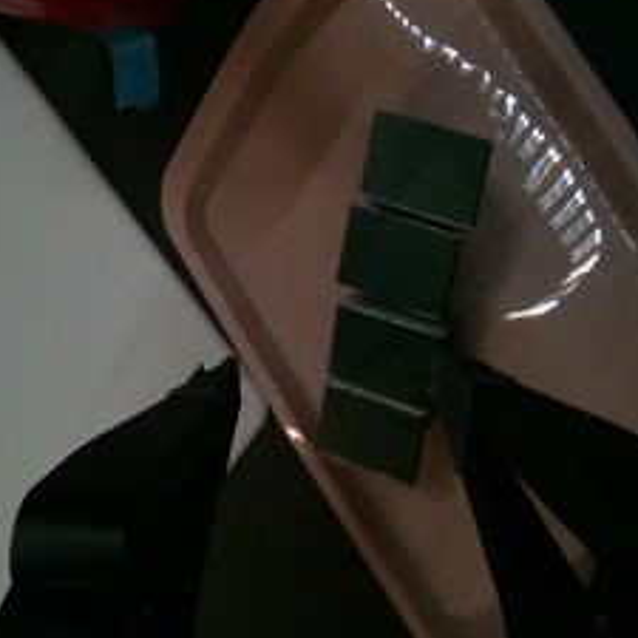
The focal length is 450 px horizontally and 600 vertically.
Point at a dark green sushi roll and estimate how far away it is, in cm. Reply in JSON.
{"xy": [395, 296], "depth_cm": 15.4}
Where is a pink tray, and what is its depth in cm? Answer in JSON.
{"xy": [472, 554], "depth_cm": 19.3}
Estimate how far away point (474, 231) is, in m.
0.174
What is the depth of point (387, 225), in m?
0.152
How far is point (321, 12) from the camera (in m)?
0.174
